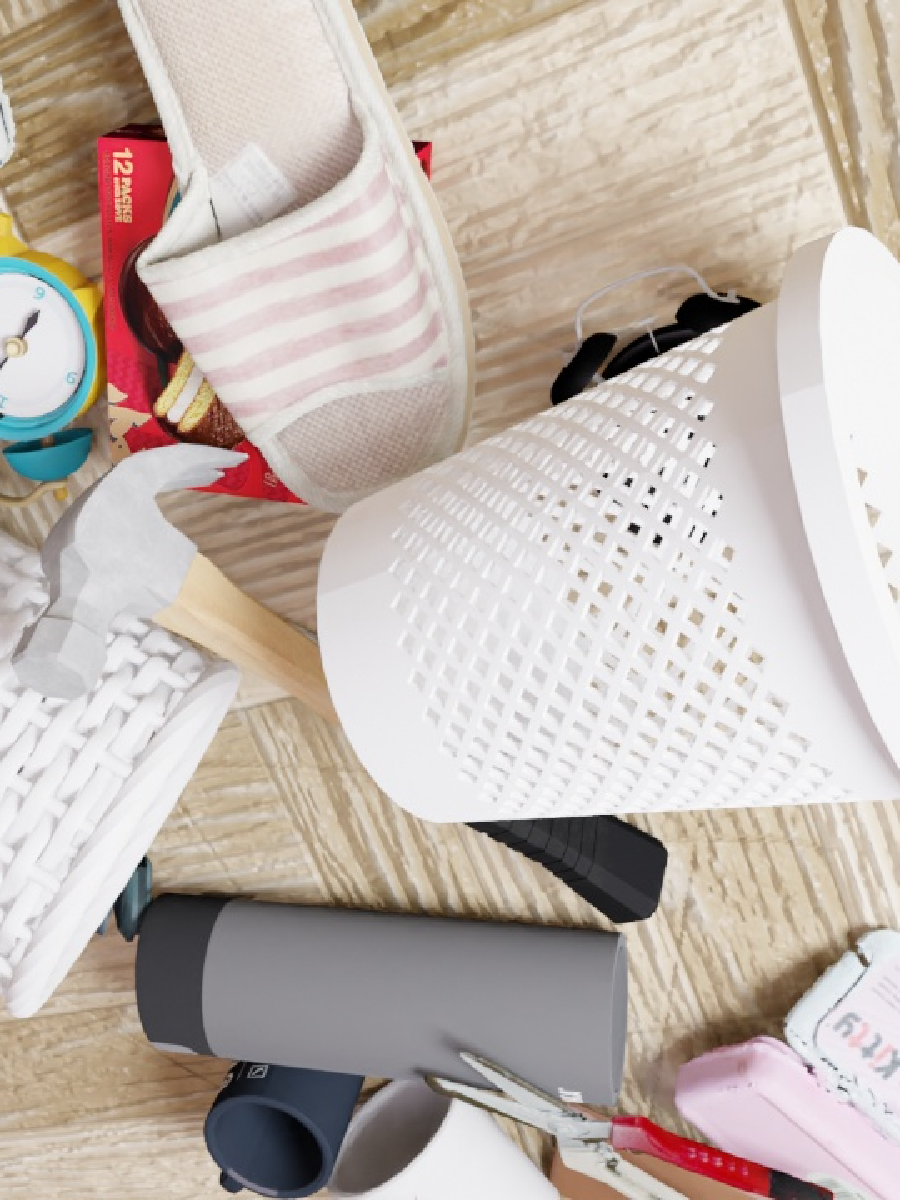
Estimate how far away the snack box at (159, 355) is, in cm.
66.1
